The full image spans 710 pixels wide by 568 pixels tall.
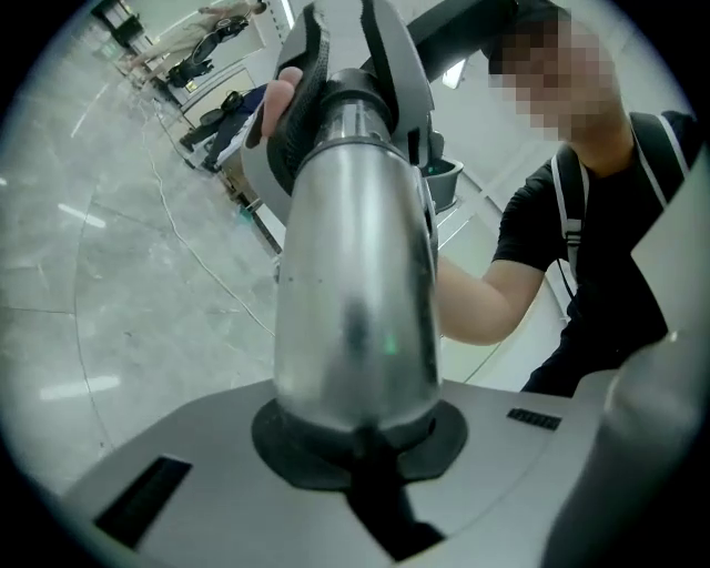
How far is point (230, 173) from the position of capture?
169.8 centimetres

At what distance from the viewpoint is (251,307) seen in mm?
759

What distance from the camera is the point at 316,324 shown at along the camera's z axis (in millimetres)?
76

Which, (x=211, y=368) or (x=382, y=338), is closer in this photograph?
(x=382, y=338)

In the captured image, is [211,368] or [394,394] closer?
[394,394]

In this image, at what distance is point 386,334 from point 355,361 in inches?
0.73

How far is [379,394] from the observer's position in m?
0.07

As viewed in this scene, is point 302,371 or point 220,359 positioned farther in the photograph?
point 220,359

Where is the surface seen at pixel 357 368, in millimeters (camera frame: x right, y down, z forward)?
(2, 41, 71)

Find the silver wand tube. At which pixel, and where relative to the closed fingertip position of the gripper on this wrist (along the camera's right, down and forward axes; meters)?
[356,277], offset (-0.006, -0.054, -0.033)

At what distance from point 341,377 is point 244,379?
0.56 metres

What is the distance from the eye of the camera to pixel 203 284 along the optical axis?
1.788ft

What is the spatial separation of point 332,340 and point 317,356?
11mm

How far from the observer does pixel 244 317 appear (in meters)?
0.66

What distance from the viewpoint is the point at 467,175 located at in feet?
6.46

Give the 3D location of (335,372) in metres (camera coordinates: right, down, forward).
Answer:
(-0.008, 0.043, 0.072)

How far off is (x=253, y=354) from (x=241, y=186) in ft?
6.82

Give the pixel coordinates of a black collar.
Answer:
(348, 84)

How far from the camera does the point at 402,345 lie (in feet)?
0.24
